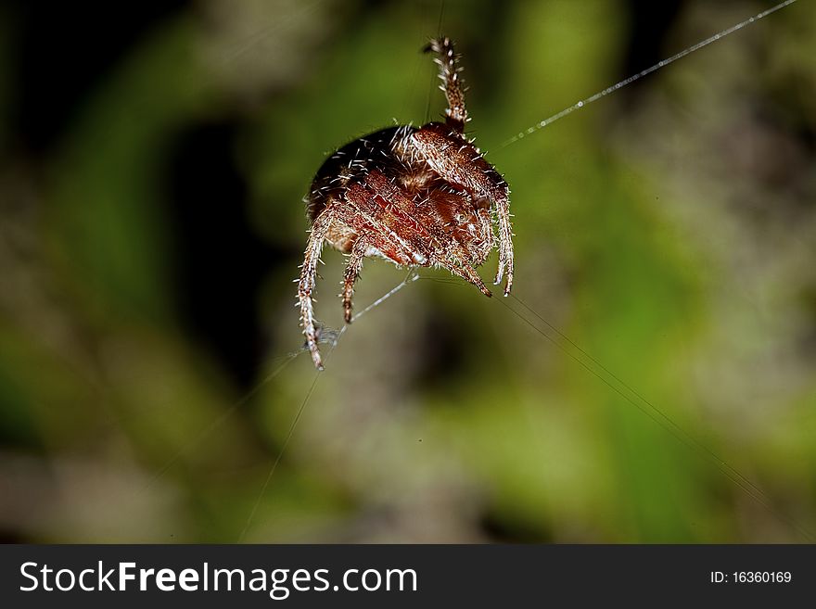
Calculate the distance from the spot at pixel (452, 163) to the spider located at (409, 202). I need it in cm.
The distance is about 0.3 cm.
Depth estimate for the spider located at (409, 202), please. I need it in cm.
4.6 cm from the camera.
camera to the spot at pixel (452, 163) distance pls
I need it in cm.
I'd estimate 4.6 cm.
How far apart are the spot at pixel (367, 218) and the spot at pixel (436, 248) in real space, point to point (cm)?
approx 0.4 cm
